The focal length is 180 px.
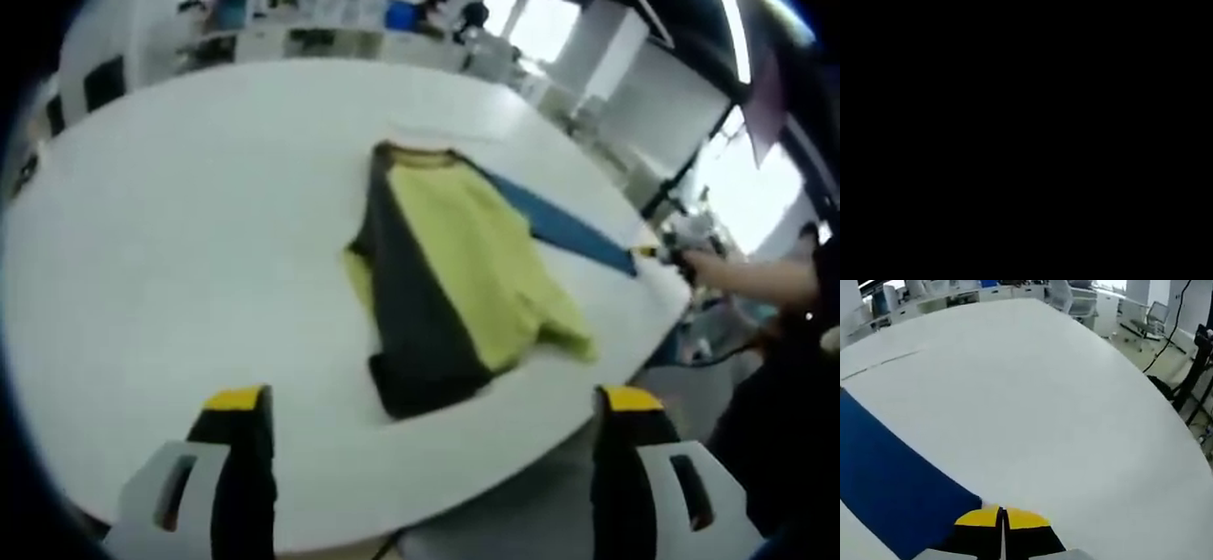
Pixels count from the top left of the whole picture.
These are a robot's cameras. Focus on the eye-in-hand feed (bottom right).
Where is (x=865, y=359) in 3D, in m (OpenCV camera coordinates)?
(-0.516, -0.211, 0.391)

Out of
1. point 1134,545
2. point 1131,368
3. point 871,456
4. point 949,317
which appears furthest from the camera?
point 949,317

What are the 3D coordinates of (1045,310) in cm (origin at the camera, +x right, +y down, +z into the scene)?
(8.7, -41.8, 59.8)

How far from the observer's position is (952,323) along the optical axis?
0.51 meters

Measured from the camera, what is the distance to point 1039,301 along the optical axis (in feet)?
2.48

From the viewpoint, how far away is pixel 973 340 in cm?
37.5

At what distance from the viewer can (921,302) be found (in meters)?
1.59

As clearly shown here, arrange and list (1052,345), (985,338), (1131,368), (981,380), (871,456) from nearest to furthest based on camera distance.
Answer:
1. (871,456)
2. (981,380)
3. (1131,368)
4. (1052,345)
5. (985,338)

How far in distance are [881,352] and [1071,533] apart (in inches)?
25.58

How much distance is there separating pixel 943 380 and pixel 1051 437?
188mm

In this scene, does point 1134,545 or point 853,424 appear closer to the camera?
point 1134,545

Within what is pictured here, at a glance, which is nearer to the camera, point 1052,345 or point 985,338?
point 1052,345

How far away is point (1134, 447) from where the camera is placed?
0.559 ft

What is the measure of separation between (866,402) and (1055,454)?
1.061 feet

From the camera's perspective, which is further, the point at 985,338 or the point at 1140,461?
the point at 985,338

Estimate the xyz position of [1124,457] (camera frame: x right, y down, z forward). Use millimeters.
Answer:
(101, 37, 162)

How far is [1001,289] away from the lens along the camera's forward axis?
5.652ft

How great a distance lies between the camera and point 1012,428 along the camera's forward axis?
189mm

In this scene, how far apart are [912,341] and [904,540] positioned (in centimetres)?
53.3

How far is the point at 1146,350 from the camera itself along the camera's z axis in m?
2.29

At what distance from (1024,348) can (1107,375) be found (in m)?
0.16

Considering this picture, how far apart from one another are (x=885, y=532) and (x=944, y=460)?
0.10 m

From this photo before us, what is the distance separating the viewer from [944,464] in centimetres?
15.6
